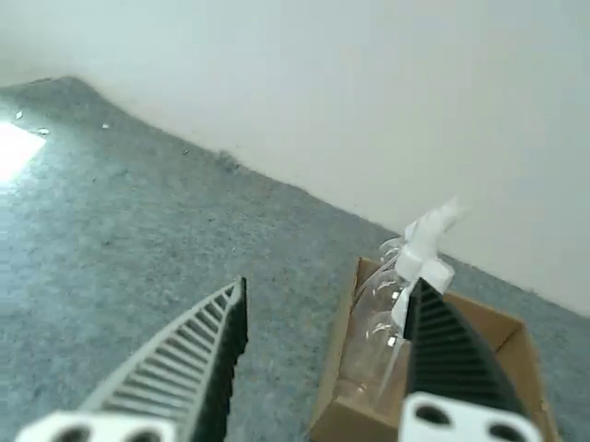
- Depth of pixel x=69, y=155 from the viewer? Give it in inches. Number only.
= 18.9
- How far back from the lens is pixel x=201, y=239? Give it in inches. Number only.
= 16.7
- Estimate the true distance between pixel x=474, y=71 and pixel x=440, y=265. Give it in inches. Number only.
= 11.2
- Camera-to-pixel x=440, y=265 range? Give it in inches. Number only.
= 9.1
